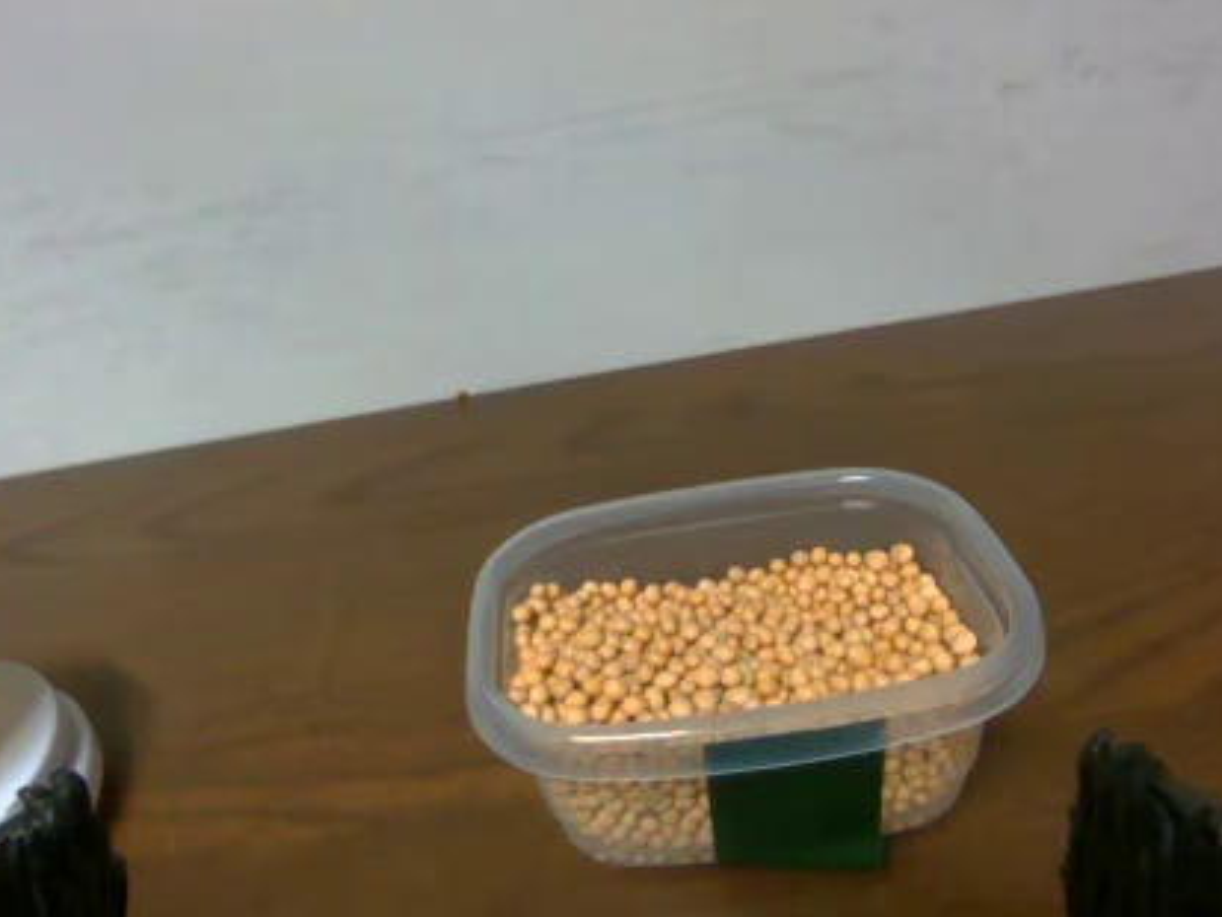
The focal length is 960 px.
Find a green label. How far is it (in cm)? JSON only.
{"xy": [797, 811], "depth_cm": 26.1}
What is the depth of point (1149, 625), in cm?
34.5
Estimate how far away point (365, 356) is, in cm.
60.7
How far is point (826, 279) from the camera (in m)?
0.595
